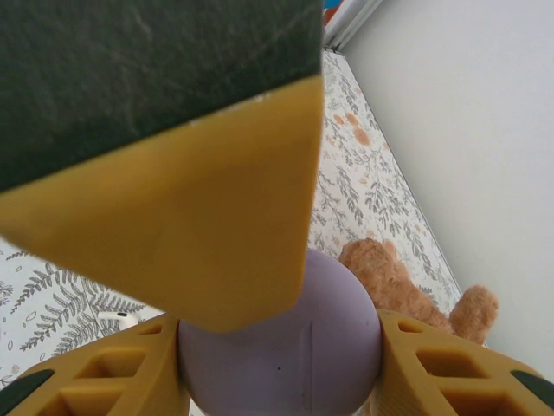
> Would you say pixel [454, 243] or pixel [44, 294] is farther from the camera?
Pixel [454, 243]
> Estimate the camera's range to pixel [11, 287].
About 265 millimetres
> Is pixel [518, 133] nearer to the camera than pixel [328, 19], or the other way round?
Pixel [518, 133]
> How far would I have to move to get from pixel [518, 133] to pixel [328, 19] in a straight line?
About 461 millimetres
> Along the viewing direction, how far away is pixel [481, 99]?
About 591 millimetres
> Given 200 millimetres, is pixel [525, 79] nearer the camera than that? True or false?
False
